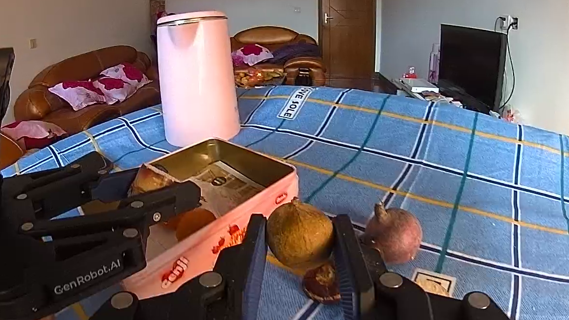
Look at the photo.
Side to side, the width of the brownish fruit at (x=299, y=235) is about 2.6 centimetres.
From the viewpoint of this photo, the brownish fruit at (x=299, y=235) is 10.3 centimetres away.
